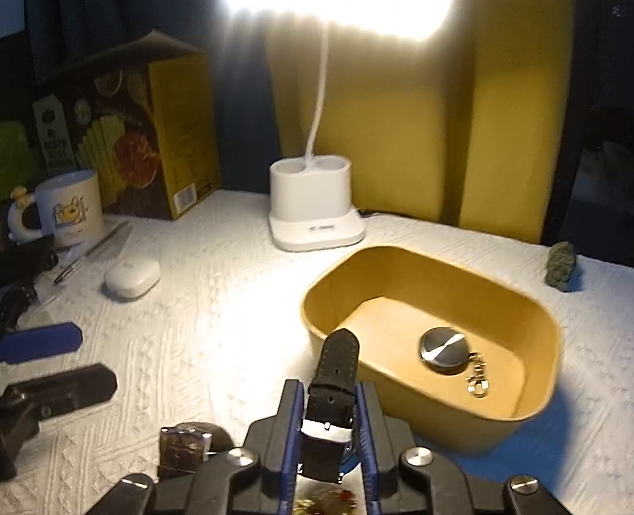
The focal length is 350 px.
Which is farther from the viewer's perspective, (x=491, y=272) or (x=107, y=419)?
(x=491, y=272)

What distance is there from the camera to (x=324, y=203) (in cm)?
39.7

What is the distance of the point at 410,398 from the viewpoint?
16.8cm

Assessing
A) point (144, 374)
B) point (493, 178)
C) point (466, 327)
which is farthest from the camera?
point (493, 178)

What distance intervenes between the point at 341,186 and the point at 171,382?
0.895 ft

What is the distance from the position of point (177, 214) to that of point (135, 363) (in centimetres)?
24.9

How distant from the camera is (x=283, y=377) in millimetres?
236

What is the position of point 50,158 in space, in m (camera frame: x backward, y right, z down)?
(-0.451, -0.451, -0.184)

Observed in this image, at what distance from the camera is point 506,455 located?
0.558 ft

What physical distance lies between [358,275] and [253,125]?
12.63 inches

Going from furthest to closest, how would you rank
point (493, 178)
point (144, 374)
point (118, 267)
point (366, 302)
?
point (493, 178) → point (118, 267) → point (366, 302) → point (144, 374)

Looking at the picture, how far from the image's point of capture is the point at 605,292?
292 millimetres

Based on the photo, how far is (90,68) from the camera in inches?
13.34

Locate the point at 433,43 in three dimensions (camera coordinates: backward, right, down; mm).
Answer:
(-313, 121, -235)

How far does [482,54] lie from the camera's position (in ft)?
0.950

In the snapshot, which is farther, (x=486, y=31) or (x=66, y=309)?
(x=66, y=309)

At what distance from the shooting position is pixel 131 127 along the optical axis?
0.377 meters

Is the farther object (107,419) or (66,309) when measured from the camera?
(66,309)

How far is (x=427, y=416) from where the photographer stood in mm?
169

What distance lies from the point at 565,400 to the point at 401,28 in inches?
15.06

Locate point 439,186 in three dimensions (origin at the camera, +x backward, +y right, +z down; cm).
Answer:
(-41.4, 15.2, -9.1)

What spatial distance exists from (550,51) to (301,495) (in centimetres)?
41.5

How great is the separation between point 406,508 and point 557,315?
30.1 cm
